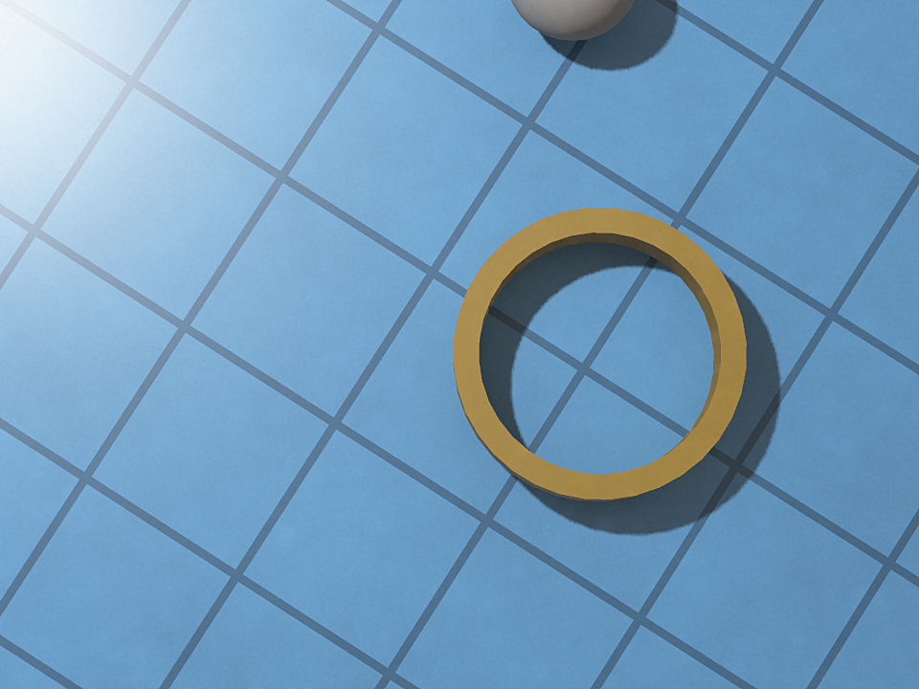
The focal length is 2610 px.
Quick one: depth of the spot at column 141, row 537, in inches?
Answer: The camera sees the spot at column 141, row 537 at a depth of 33.0 inches.
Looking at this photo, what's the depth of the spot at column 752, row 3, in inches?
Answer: The camera sees the spot at column 752, row 3 at a depth of 33.6 inches.
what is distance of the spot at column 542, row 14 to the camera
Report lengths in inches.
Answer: From the lens, the spot at column 542, row 14 is about 32.3 inches away.
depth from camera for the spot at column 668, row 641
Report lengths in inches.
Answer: Measured from the camera, the spot at column 668, row 641 is 32.9 inches away.
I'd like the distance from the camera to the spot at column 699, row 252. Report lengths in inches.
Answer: In camera coordinates, the spot at column 699, row 252 has a depth of 32.3 inches.
